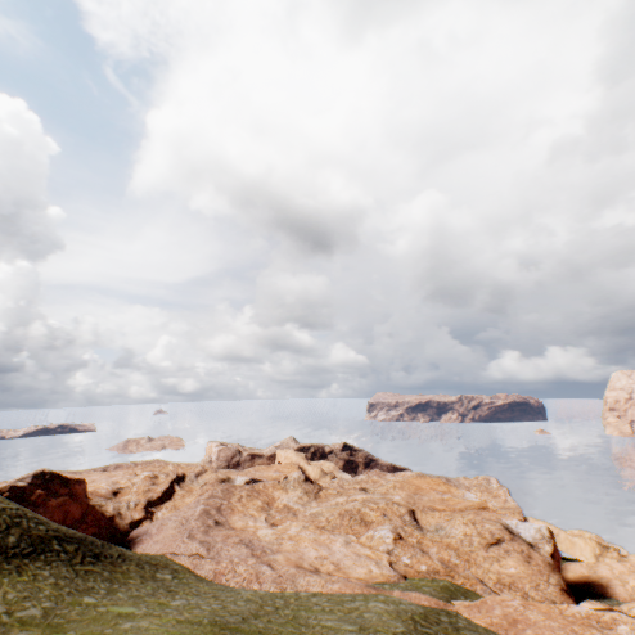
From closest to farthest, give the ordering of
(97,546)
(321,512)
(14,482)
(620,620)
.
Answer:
(620,620)
(97,546)
(14,482)
(321,512)

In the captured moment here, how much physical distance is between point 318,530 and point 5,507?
2725 cm

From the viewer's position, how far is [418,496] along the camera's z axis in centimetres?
5395

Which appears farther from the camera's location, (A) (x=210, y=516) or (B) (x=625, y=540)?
(B) (x=625, y=540)

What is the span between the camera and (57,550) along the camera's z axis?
23399mm

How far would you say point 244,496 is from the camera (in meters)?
53.3

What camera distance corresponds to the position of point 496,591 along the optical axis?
34.1m

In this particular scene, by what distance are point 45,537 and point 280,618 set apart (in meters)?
15.7

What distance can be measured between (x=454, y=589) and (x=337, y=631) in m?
15.7

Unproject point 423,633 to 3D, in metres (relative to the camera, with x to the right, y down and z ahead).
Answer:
(5.19, 16.13, 20.63)

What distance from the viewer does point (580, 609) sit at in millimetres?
23710

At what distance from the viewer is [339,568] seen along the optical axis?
33.0 meters

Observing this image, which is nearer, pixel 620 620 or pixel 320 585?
pixel 620 620

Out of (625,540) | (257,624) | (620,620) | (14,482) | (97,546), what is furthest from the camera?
(625,540)

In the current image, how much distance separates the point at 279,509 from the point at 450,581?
23.8 m

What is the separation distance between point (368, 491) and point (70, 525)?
38.0 meters

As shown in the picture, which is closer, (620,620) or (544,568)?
(620,620)

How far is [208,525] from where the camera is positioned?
42.3 meters

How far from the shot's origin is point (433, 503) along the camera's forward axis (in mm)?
52332

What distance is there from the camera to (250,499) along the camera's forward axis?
52675 mm

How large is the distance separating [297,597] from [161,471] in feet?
172

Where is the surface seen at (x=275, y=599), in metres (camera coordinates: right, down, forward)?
(-2.76, 18.09, 25.05)

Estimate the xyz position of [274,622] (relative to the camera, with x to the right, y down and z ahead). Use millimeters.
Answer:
(-2280, 15708, 20079)
